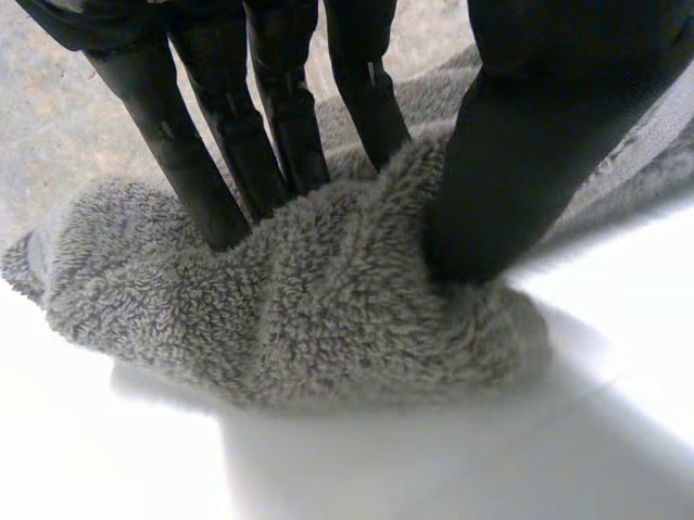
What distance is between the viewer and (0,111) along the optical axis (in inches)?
18.50

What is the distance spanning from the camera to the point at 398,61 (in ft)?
1.930

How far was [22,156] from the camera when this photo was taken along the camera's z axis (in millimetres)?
490

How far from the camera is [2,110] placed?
47.1 centimetres

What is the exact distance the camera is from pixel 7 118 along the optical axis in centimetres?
47.4

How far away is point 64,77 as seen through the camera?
1.567 ft

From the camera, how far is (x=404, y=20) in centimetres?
57.2

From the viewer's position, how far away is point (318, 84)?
0.566 metres

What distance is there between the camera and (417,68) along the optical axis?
598 millimetres
